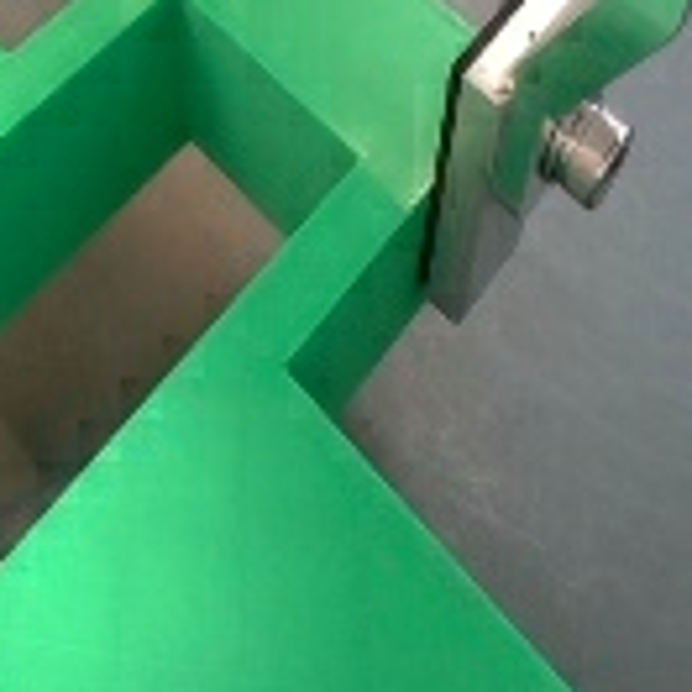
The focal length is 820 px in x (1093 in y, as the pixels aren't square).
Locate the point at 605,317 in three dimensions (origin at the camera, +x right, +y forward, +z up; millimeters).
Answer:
(63, 205, 6)

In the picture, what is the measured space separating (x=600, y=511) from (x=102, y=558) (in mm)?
120

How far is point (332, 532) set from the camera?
10.9 cm

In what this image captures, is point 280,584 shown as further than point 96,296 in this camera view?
No

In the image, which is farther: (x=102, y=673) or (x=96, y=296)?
(x=96, y=296)

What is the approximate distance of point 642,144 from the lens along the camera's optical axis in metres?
0.227

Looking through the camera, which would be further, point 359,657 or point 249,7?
point 249,7

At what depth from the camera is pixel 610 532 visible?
18.6 centimetres

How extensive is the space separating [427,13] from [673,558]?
0.340 ft

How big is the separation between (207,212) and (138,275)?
22mm

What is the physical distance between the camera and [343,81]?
0.464 ft

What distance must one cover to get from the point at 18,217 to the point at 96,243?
56 millimetres

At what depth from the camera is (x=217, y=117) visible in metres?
0.163

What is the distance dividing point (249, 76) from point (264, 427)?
56 millimetres

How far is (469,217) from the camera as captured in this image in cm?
13.0

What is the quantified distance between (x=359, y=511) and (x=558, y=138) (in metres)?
0.049

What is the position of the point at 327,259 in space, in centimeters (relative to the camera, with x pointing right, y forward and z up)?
(-0.3, 12.6, 1.0)

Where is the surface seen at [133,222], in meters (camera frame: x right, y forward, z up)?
(-0.054, 0.204, 0.024)

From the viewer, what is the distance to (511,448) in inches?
7.51

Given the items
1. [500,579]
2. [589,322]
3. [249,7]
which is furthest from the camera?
[589,322]

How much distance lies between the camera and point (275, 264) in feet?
0.414

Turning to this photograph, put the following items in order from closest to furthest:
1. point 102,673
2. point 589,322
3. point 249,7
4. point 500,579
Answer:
point 102,673
point 249,7
point 500,579
point 589,322

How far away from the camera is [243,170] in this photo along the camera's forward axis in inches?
6.57
